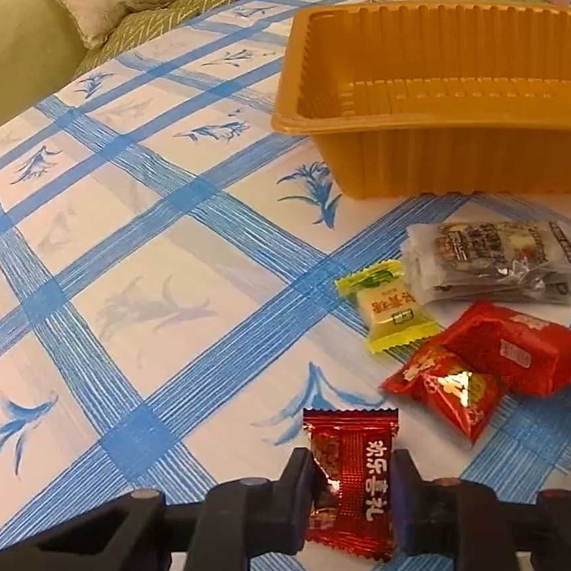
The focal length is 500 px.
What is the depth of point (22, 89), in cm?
93.1
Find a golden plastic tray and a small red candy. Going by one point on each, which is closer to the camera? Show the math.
Golden plastic tray: at (413, 98), depth ≈ 35.0 cm
Small red candy: at (435, 375), depth ≈ 18.4 cm
Comparison: 18.4 < 35.0
Closer: small red candy
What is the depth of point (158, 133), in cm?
34.8
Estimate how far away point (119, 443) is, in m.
0.191
